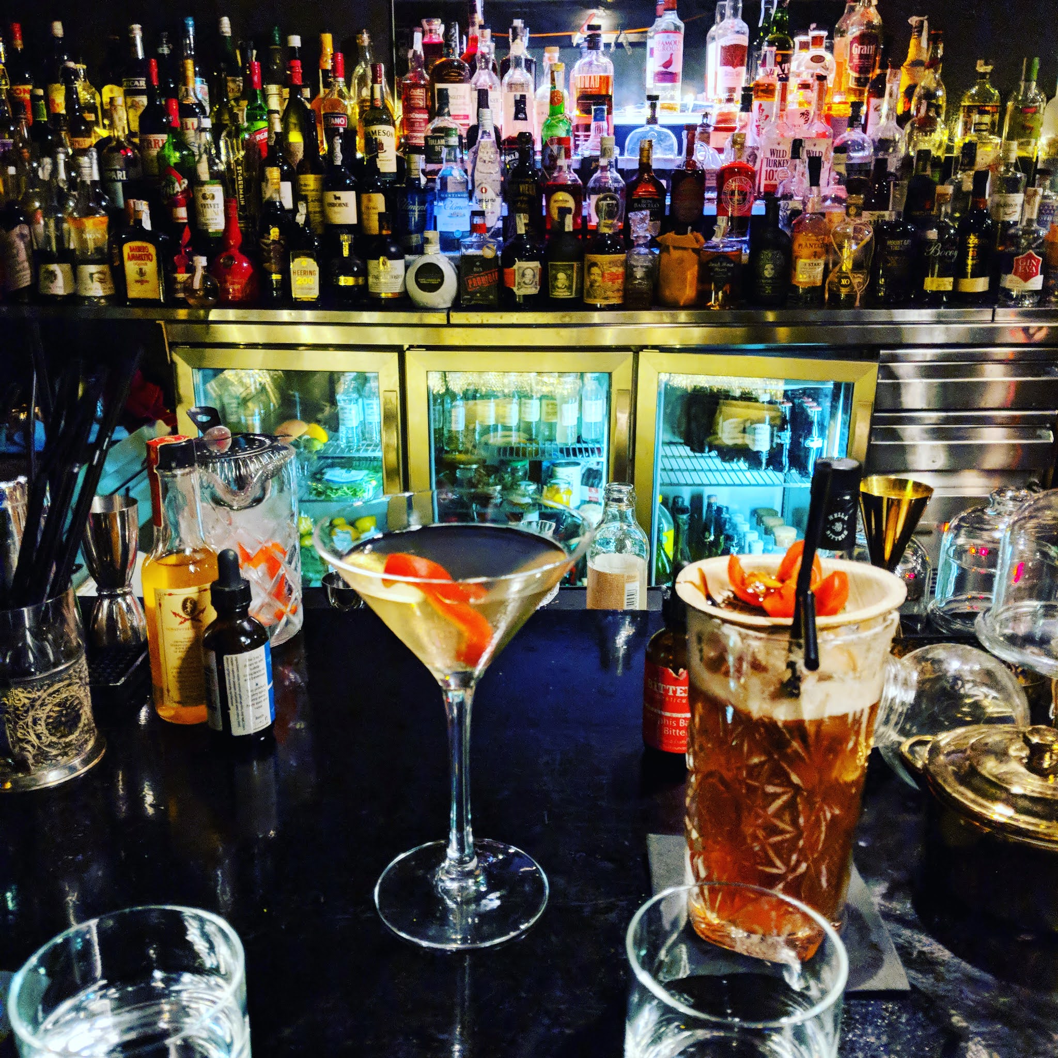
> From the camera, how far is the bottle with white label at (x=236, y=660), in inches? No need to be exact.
28
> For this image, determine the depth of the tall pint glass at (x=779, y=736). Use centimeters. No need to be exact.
56
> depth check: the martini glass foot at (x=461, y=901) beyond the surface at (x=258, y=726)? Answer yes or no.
No
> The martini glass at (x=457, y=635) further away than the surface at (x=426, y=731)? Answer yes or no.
No
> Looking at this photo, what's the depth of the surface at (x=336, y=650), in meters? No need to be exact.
0.84
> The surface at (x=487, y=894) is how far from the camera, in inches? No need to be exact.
25
